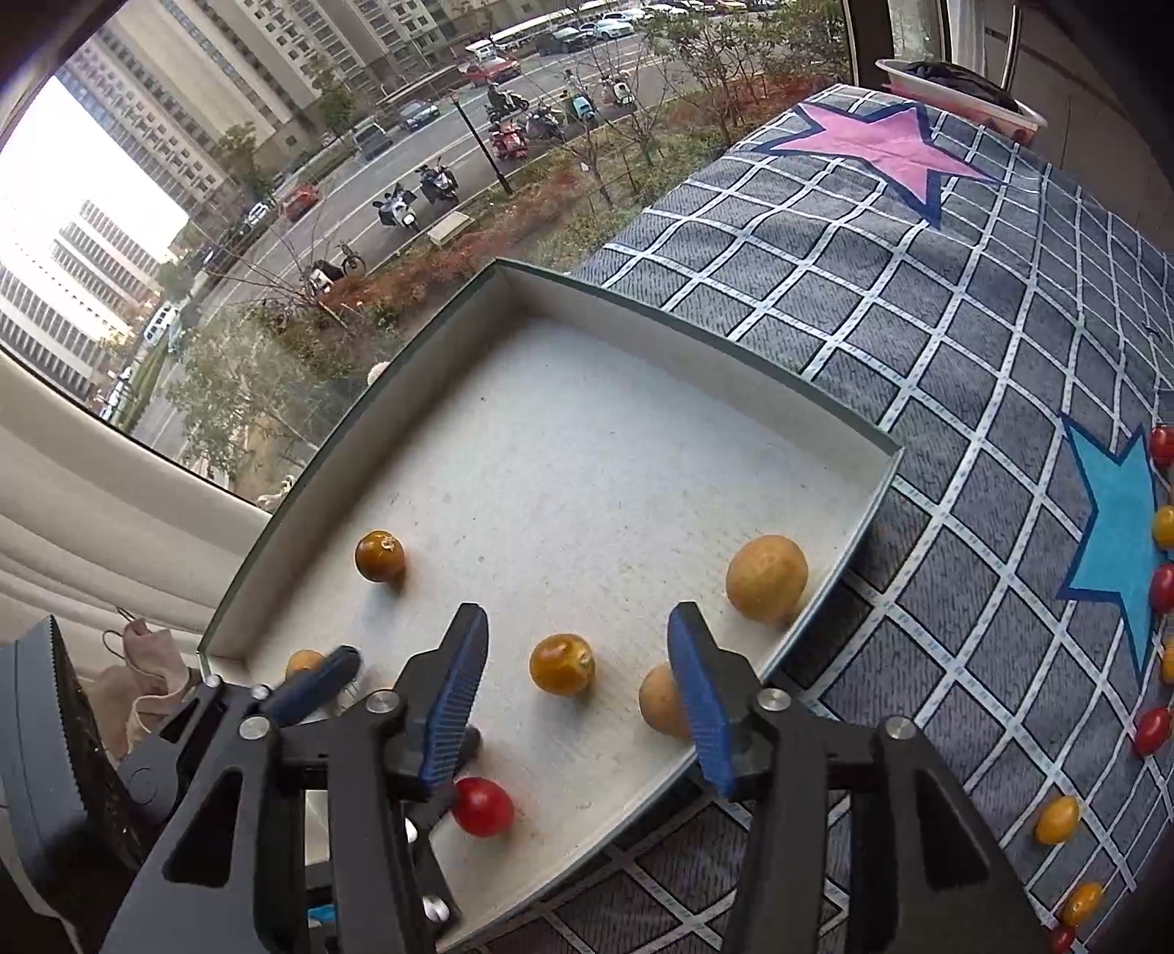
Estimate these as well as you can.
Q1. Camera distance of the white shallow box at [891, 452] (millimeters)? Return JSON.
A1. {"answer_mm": 116}

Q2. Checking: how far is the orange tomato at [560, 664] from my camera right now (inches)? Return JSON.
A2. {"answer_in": 5.5}

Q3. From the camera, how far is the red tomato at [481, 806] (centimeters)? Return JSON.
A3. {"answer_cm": 12.7}

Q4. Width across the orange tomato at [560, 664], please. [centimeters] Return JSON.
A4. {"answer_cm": 2.2}

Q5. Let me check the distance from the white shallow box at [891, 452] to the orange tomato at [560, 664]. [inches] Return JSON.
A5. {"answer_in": 5.0}

